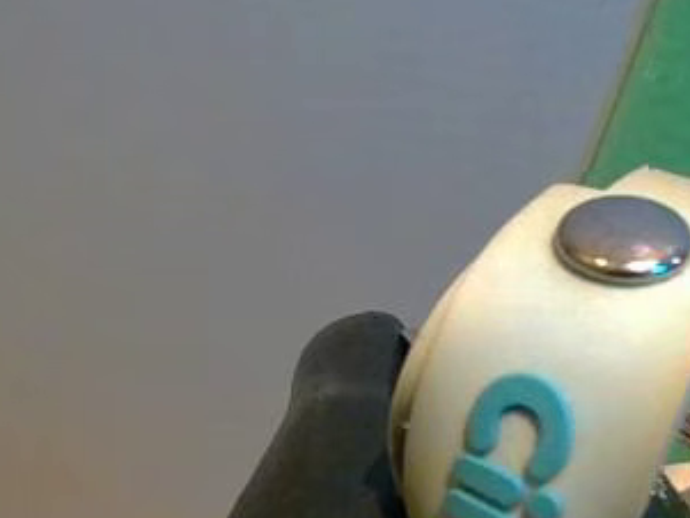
As far as I can tell, the metal snap at pixel <624, 239> is 62 mm from the camera.
The z-distance from the camera to the cream strap at pixel <551, 466> is 57 mm.
Between pixel <278, 3> and pixel <212, 214>, the greater distance from the camera belongs to pixel <212, 214>.
The distance between the lens and pixel <418, 26> is 249 mm.
As far as I can tell, pixel <367, 445> is 68 mm from the camera.
